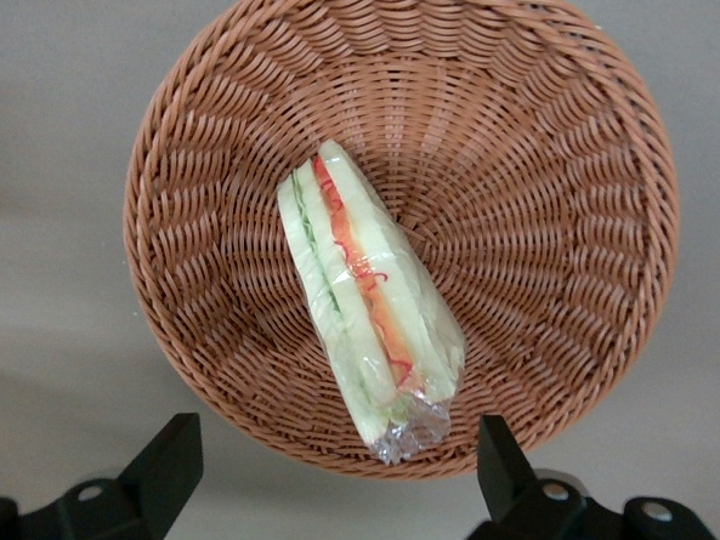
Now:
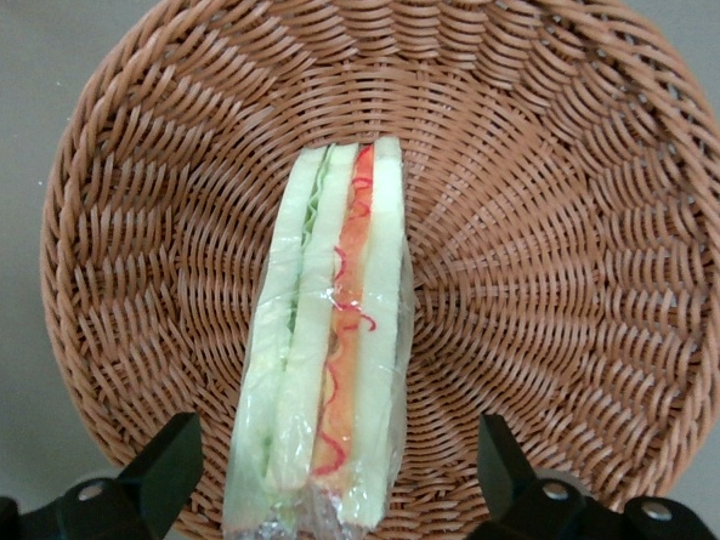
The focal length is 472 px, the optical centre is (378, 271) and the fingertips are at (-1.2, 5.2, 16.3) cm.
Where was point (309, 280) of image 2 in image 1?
[330, 273]
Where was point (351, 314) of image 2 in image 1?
[368, 278]
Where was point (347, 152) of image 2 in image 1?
[306, 169]
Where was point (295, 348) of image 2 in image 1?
[346, 319]
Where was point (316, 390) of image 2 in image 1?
[370, 336]
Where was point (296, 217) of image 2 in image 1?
[300, 236]
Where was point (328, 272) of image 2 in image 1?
[339, 260]
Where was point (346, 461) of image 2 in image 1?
[412, 368]
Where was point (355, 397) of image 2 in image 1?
[397, 327]
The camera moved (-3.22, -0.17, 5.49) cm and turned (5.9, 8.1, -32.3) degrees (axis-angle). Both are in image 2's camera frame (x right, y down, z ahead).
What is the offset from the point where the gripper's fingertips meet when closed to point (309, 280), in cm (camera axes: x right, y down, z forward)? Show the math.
Same point in image 1: (330, 273)
Lens distortion: small
Corrected for the turn = (330, 273) rotated by (-5.9, -8.1, 32.3) degrees = (257, 274)
Shift in x = 257 - 309 = -52 px
Pixels from centre = 257 - 378 = -121 px
Depth = (focal length × move right - pixels from centre × move ahead) / shift = (472 × (-3.22) - (-121) × 5.49) / (-52) = (-1519.84 - (-664.29)) / (-52) = -855.55 / (-52) = 16.5 cm
Right of the camera = (x - centre x) × depth / focal length = (309 - 378) × 16.5 / 472 = -2.4 cm
Down from the camera = (y - centre y) × depth / focal length = (280 - 271) × 16.5 / 472 = 0.3 cm
From the fingertips = (right, down, depth) - fingertips = (-2.4, 0.3, 16.5) - (-1.2, 5.2, 16.3) = (-1.2, -4.9, 0.2) cm
Would closing now pinch that exact spot? no
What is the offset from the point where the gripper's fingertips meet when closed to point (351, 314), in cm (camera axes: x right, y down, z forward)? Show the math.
Same point in image 1: (368, 278)
Lens distortion: small
Corrected for the turn = (368, 278) rotated by (-5.9, -8.1, 32.3) degrees = (288, 300)
Shift in x = 288 - 351 = -63 px
Pixels from centre = 288 - 378 = -90 px
Depth = (focal length × move right - pixels from centre × move ahead) / shift = (472 × (-3.22) - (-90) × 5.49) / (-63) = (-1519.84 - (-494.1)) / (-63) = -1025.74 / (-63) = 16.3 cm
Right of the camera = (x - centre x) × depth / focal length = (351 - 378) × 16.3 / 472 = -0.9 cm
Down from the camera = (y - centre y) × depth / focal length = (314 - 271) × 16.3 / 472 = 1.5 cm
From the fingertips = (right, down, depth) - fingertips = (-0.9, 1.5, 16.3) - (-1.2, 5.2, 16.3) = (0.3, -3.7, 0.0) cm
Would closing now pinch that exact spot? no
